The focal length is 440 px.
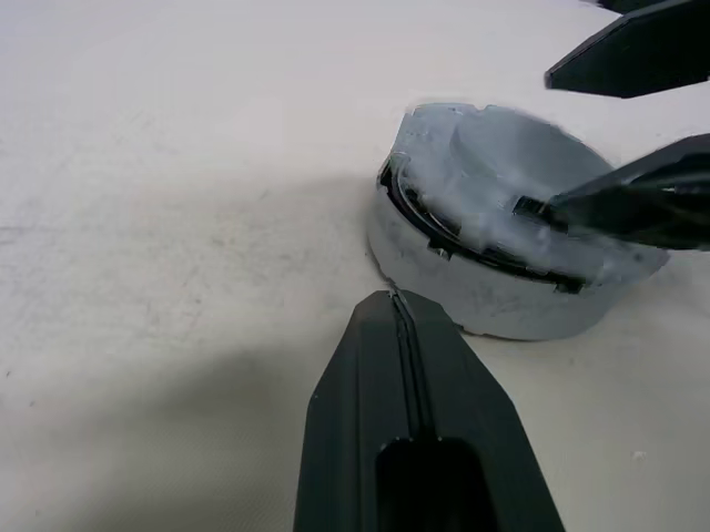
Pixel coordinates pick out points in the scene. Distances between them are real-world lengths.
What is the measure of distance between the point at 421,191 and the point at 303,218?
5.5 cm

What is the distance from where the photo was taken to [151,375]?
112 mm

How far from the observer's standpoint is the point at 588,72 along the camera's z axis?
148 millimetres

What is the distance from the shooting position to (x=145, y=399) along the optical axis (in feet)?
0.35

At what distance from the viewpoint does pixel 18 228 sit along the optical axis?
5.65 inches

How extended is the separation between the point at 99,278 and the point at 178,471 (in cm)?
6.9

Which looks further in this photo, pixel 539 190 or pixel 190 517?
pixel 539 190

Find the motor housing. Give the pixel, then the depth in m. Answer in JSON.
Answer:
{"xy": [487, 300], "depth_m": 0.123}

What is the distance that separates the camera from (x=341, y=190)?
185mm

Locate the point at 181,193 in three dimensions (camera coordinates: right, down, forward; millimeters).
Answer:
(-68, -30, 170)

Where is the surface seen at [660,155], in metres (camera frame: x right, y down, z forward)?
(0.072, -0.027, 0.101)

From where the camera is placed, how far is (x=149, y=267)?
0.14 metres

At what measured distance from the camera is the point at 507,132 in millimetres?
142

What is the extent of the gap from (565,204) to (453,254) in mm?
31

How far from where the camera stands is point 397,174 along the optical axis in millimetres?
135

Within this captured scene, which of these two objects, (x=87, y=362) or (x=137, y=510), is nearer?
(x=137, y=510)

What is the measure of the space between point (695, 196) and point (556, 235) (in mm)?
34
